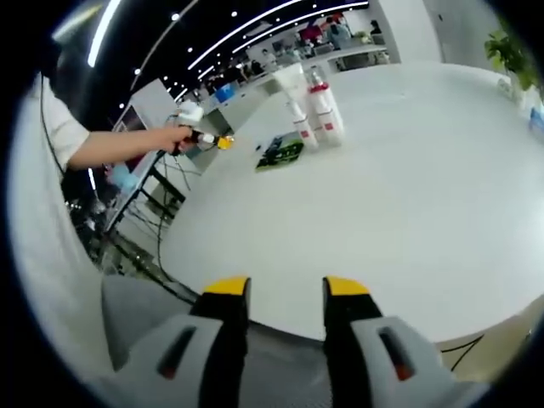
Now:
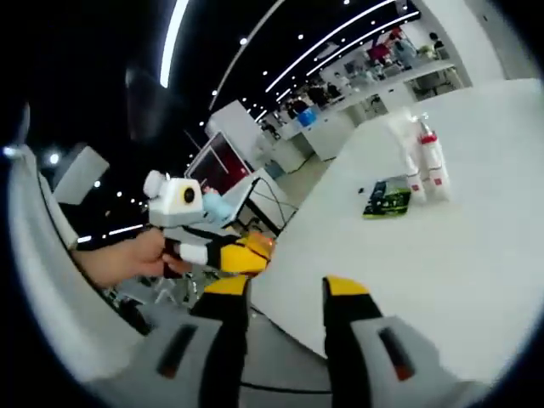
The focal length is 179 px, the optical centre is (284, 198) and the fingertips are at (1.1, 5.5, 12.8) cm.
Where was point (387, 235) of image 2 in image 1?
[277, 181]
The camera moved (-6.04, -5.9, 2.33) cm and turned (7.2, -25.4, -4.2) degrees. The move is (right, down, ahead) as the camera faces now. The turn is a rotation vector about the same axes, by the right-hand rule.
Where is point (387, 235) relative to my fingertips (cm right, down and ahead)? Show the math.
In image 1: (277, 181)
Lens distortion: too large to triangulate
Depth ≈ 31.2 cm
Right of the camera ≈ 20.8 cm
Down from the camera ≈ 7.3 cm
From the fingertips = (right, down, depth) − fingertips = (20.8, 7.3, 31.2) − (1.1, 5.5, 12.8) = (19.7, 1.8, 18.4) cm
Would closing now pinch that exact spot? no
